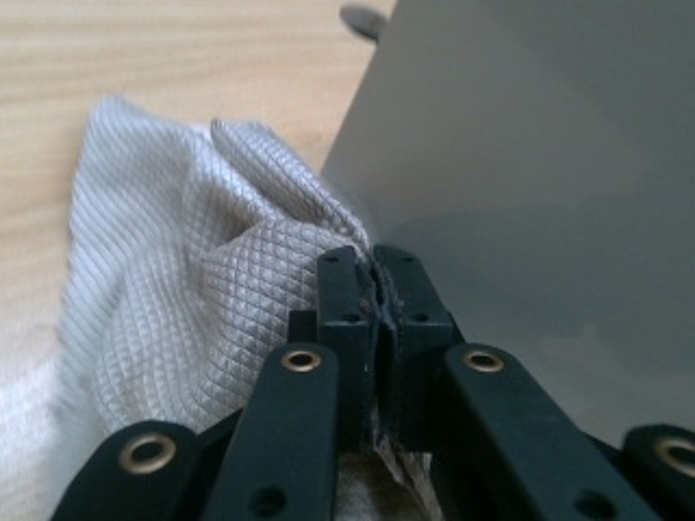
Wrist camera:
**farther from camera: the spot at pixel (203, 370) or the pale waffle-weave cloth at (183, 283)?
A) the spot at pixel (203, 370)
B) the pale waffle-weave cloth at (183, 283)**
B

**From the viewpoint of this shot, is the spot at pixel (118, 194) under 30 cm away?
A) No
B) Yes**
B

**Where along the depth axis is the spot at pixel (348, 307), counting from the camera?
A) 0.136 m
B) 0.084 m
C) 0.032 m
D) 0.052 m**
B

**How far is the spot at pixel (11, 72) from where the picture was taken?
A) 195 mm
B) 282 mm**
A

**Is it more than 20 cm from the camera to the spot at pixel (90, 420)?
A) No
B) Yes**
A

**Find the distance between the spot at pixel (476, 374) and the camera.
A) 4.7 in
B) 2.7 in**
B

